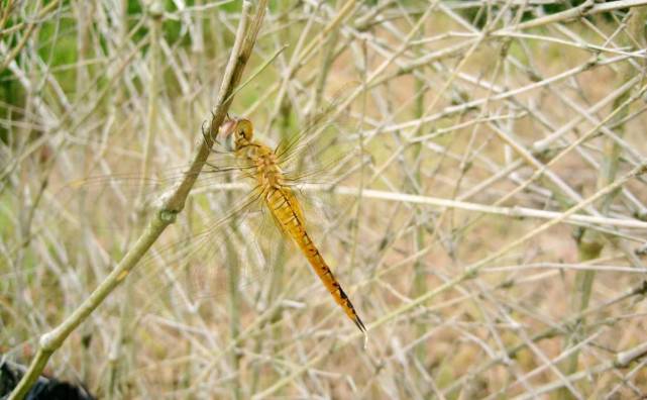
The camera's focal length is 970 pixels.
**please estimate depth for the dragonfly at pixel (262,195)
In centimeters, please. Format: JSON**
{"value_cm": 17.8}

